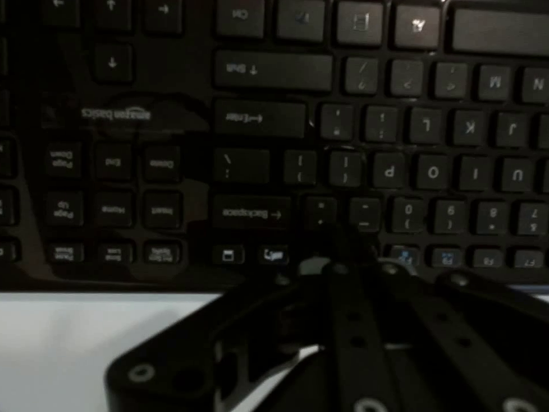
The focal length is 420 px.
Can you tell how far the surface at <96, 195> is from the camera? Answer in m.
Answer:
0.165 meters
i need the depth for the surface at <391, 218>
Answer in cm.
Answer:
18.0 centimeters
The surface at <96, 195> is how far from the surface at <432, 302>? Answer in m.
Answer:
0.128 meters
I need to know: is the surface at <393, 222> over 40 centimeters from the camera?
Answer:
No
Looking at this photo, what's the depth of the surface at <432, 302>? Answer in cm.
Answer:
10.4 centimeters
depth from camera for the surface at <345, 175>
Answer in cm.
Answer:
17.5 centimeters
